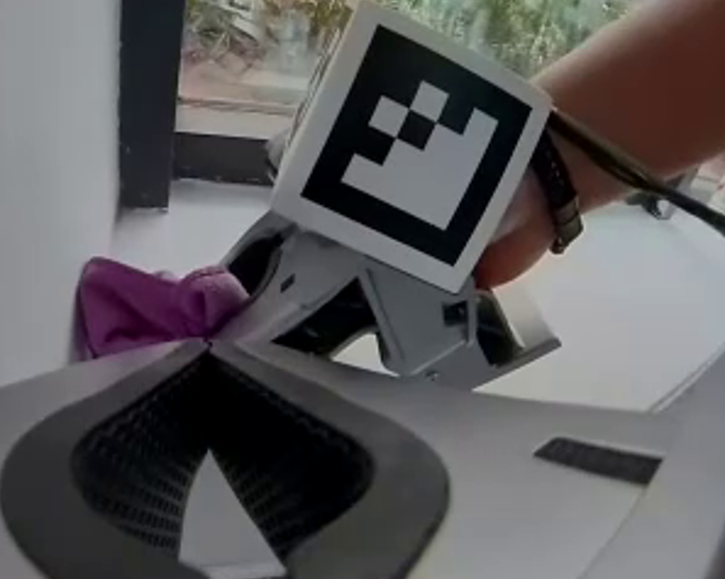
Depth to the spot at <245, 125>, please.
A: 52.3 cm
B: 86.3 cm
C: 31.7 cm
-> C: 31.7 cm
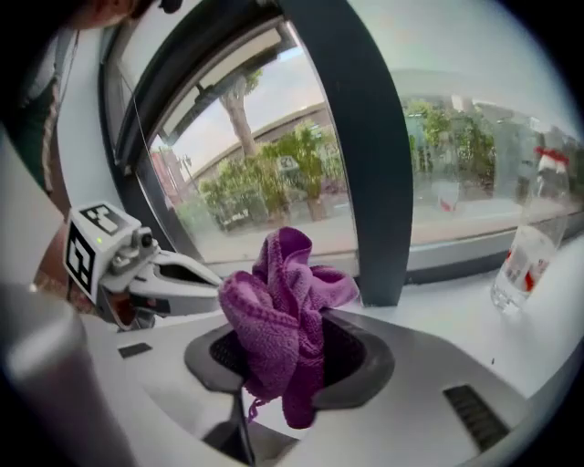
Depth to the spot at <215, 264>, please.
A: 230.6 cm
B: 109.0 cm
C: 51.6 cm
-> C: 51.6 cm
